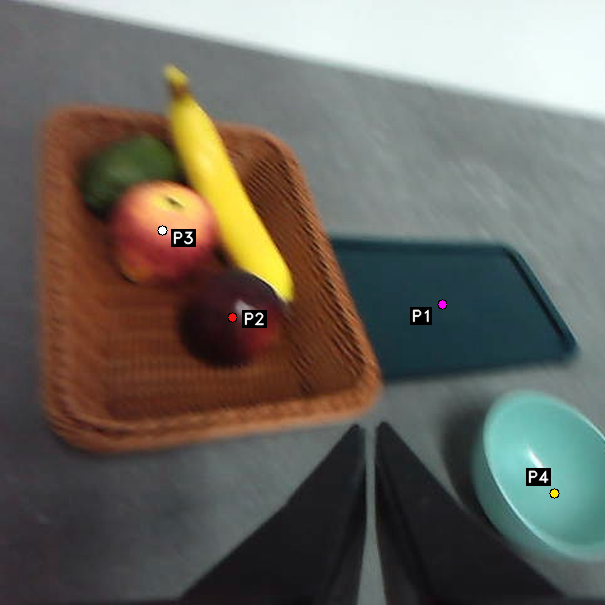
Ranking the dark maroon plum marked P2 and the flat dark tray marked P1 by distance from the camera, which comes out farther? the flat dark tray
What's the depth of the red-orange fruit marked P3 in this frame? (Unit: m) 0.376 meters
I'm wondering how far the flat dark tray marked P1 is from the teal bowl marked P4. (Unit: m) 0.193 meters
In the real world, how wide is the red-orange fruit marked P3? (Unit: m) 0.067 meters
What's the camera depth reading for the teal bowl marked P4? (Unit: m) 0.455 meters
